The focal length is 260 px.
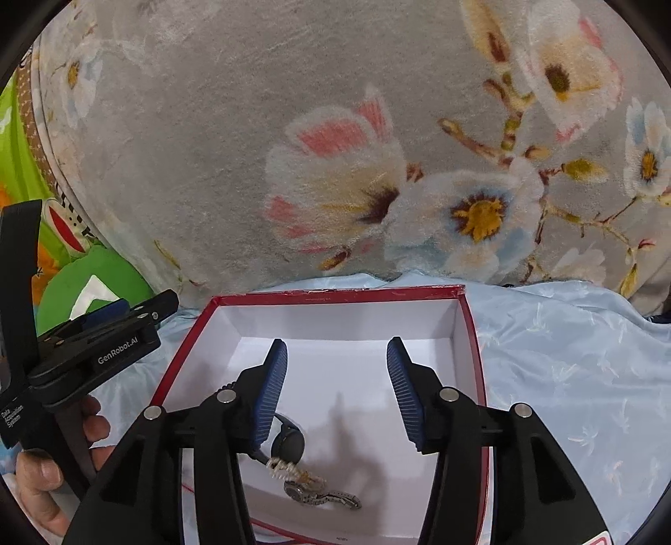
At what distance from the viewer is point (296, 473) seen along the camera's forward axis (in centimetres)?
20.7

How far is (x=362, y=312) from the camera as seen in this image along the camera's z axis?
0.30 m

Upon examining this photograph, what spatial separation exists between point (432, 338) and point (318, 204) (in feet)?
0.70

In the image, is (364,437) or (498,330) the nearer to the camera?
(364,437)

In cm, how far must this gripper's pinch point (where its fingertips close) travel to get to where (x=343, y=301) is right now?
16.5

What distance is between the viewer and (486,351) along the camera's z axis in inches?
10.80

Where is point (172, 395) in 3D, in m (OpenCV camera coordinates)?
(-0.199, 0.137, 0.247)

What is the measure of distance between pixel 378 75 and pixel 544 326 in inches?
13.68

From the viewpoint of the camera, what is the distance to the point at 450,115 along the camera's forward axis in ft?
0.63

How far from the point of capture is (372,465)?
0.21 metres

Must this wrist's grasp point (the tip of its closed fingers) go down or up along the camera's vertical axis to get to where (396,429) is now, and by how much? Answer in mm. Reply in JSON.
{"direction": "down", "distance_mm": 118}

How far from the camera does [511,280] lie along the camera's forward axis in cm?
33.4

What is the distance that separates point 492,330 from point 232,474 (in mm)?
326

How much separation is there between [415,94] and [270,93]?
0.450ft

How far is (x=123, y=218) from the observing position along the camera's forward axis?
333 millimetres

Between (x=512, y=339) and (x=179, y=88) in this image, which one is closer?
(x=179, y=88)

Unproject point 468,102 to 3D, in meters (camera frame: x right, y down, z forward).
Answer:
(0.122, -0.167, 0.177)

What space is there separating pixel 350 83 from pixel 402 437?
1.133ft

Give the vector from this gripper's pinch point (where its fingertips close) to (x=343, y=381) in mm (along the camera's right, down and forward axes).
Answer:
(6, 83, 168)

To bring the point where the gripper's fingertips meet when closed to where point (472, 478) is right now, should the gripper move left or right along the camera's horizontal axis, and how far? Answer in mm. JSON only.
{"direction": "right", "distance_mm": 29}

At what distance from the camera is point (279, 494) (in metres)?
0.20

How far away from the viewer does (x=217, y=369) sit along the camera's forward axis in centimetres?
33.1

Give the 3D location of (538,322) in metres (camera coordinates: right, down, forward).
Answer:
(0.265, 0.054, 0.265)

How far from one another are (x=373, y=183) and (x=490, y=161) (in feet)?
0.43

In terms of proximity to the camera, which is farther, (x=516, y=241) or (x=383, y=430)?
(x=516, y=241)
